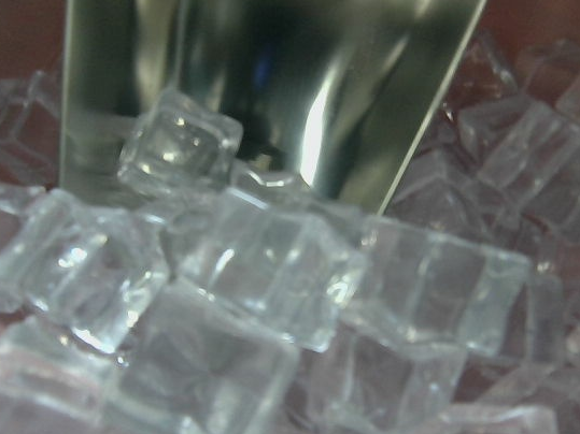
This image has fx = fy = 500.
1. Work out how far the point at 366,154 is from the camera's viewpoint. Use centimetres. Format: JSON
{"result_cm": 10.7}
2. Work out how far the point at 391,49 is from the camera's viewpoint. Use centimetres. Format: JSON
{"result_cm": 10.1}
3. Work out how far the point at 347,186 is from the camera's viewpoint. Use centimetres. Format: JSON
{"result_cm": 10.8}
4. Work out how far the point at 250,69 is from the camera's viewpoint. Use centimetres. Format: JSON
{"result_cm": 10.1}
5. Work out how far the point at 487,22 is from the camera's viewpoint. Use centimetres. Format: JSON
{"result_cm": 11.8}
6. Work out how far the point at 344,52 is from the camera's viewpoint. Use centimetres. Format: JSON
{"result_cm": 10.0}
